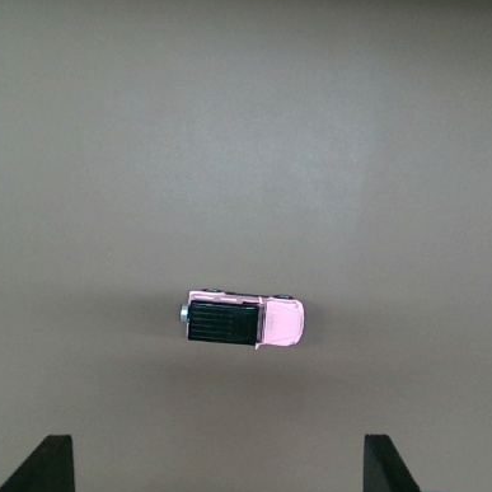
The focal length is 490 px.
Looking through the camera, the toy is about 0.50 meters away.
